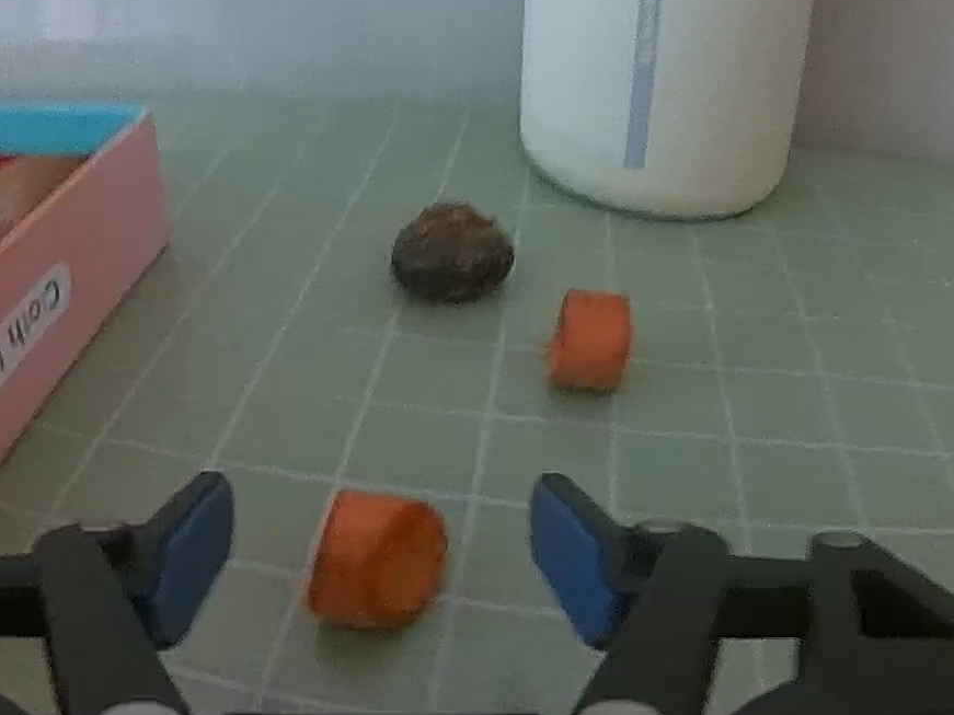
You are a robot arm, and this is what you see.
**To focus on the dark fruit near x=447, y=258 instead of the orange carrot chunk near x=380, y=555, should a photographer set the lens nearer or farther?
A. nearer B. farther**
B

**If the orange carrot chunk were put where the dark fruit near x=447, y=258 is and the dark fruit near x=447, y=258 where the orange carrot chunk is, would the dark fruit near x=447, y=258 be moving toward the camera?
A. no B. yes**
B

